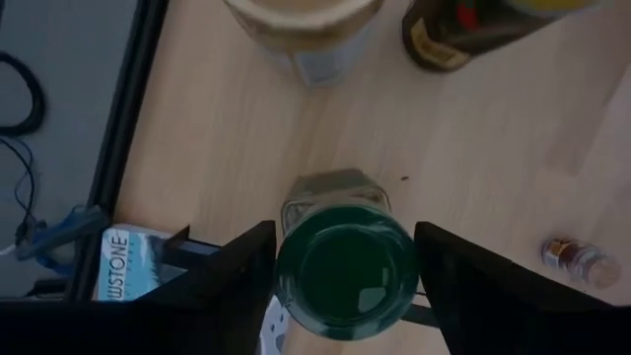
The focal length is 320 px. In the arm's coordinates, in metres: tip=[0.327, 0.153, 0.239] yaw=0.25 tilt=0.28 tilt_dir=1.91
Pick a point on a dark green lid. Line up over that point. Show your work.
Dark green lid: at (331, 282)
Going straight down, the gripper lands at: (347, 236)
Offset right in the picture ≈ -0.006 m
Offset up in the picture ≈ -0.006 m
Picture right, in the arm's axes = (cos(yaw), sin(yaw)) = (cos(0.25), sin(0.25)) = (0.969, 0.247)
Picture up, in the arm's axes = (-sin(yaw), cos(yaw)) = (-0.247, 0.969)
Move = offset right · picture right + offset up · picture up = -0.006 · (0.969, 0.247) + (-0.006) · (-0.247, 0.969) = (-0.004, -0.007) m
Target = tip + move = (0.327, 0.153) + (-0.004, -0.007) = (0.323, 0.146) m
Length of the move = √((-0.004)² + (-0.007)²) = 0.008 m
Lined up before moving (within 0.02 m)? 0.008 < 0.02, so yes
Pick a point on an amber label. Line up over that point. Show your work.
Amber label: at (435, 52)
Going straight down, the gripper lands at: (347, 236)
Offset right in the picture ≈ 0.050 m
Offset up in the picture ≈ 0.081 m
Picture right, in the arm's axes = (cos(yaw), sin(yaw)) = (cos(0.25), sin(0.25)) = (0.969, 0.247)
Picture up, in the arm's axes = (-sin(yaw), cos(yaw)) = (-0.247, 0.969)
Move = offset right · picture right + offset up · picture up = 0.050 · (0.969, 0.247) + 0.081 · (-0.247, 0.969) = (0.028, 0.091) m
Target = tip + move = (0.327, 0.153) + (0.028, 0.091) = (0.355, 0.244) m
Length of the move = √(0.028² + 0.091²) = 0.095 m
Lined up before moving (within 0.02 m)? 0.095 ≥ 0.02, so no
